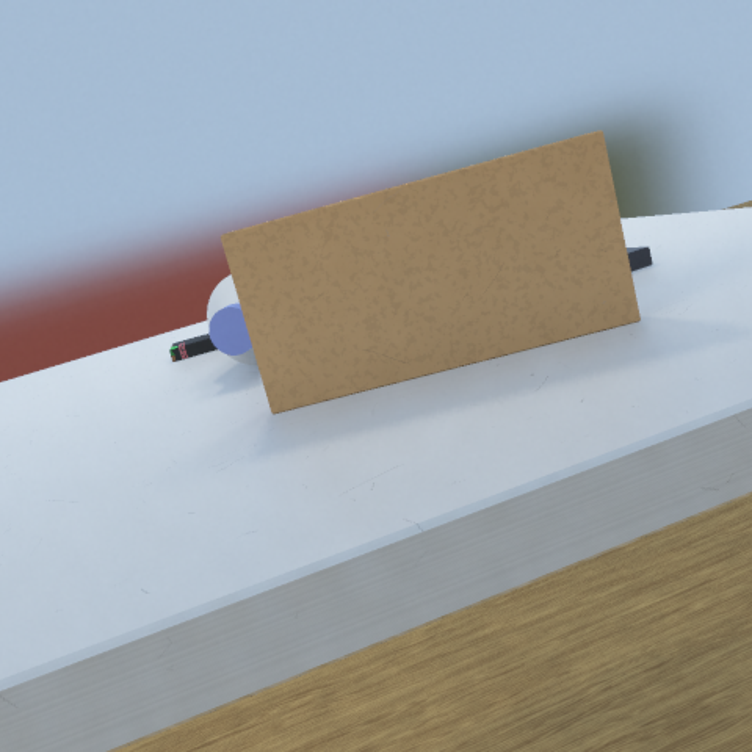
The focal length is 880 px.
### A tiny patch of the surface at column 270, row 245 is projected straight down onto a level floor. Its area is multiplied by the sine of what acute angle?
0°

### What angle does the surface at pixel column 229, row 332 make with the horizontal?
90°

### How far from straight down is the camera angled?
78°

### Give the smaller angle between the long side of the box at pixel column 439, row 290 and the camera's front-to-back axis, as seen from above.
88°

